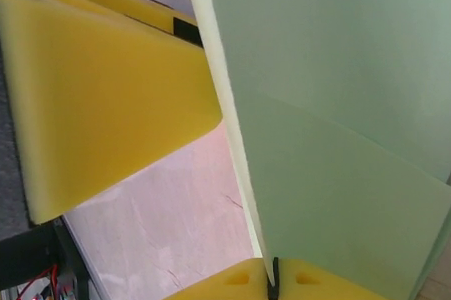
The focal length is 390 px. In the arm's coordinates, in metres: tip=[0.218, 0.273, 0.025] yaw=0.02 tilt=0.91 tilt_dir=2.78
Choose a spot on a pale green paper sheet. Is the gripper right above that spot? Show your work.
Pale green paper sheet: at (356, 10)
Going straight down, the gripper lands at: (325, 257)
Offset right in the picture ≈ 0.018 m
Offset up in the picture ≈ 0.061 m
Picture right, in the arm's axes = (cos(yaw), sin(yaw)) = (cos(0.02), sin(0.02)) = (1.000, 0.020)
Picture up, in the arm's axes = (-sin(yaw), cos(yaw)) = (-0.020, 1.000)
Move = offset right · picture right + offset up · picture up = 0.018 · (1.000, 0.020) + 0.061 · (-0.020, 1.000) = (0.017, 0.061) m
Target = tip + move = (0.218, 0.273) + (0.017, 0.061) = (0.235, 0.334) m
Distance to move = √(0.017² + 0.061²) = 0.063 m
Lined up (within 0.02 m)? 0.063 ≥ 0.02, so no
